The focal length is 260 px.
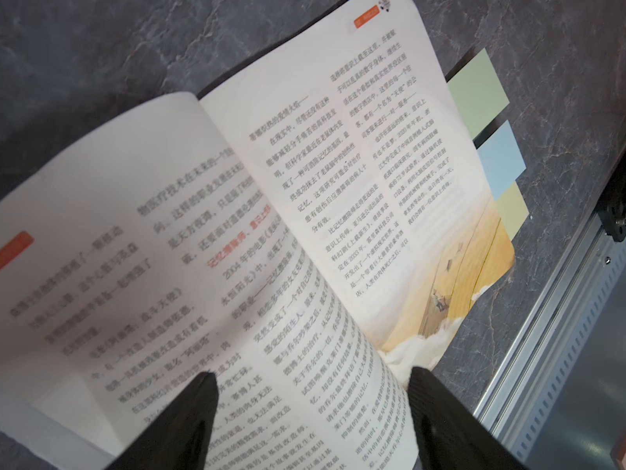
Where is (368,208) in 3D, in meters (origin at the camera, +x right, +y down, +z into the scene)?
(0.041, -0.018, 0.193)

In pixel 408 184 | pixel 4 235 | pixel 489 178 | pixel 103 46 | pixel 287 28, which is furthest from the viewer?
pixel 489 178

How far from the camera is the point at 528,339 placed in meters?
0.30

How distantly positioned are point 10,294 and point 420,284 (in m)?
0.24

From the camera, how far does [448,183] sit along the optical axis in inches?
8.70

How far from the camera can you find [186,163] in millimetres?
118

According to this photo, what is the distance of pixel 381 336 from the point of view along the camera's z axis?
205 millimetres

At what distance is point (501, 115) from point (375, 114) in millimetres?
153

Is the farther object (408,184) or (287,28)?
(408,184)

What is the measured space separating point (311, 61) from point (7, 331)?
202mm

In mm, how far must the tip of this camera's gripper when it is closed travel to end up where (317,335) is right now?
56

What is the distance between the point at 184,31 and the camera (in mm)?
146

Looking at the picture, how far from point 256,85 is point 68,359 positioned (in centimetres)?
16.3

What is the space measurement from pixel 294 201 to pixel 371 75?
0.334 feet

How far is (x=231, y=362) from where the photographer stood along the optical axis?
134 mm

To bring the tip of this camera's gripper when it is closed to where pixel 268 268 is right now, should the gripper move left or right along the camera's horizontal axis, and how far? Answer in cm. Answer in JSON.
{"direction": "left", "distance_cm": 2.4}

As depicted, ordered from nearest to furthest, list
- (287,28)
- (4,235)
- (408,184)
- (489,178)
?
(4,235)
(287,28)
(408,184)
(489,178)

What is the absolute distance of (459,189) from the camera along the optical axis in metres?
0.23

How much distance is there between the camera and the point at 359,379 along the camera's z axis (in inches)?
6.56

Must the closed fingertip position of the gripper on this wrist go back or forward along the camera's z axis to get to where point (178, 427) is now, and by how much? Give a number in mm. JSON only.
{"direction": "back", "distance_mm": 25}

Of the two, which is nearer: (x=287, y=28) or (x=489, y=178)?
(x=287, y=28)

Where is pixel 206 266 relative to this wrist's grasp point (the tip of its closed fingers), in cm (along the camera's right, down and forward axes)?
(-5.1, -3.6, 2.9)

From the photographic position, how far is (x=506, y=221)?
26.8 cm

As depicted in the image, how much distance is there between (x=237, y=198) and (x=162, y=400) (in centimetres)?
10.4

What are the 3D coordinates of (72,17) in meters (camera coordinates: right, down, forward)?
(-0.118, -0.100, 0.128)

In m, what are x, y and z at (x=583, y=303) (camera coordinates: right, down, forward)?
(0.349, 0.082, 0.338)
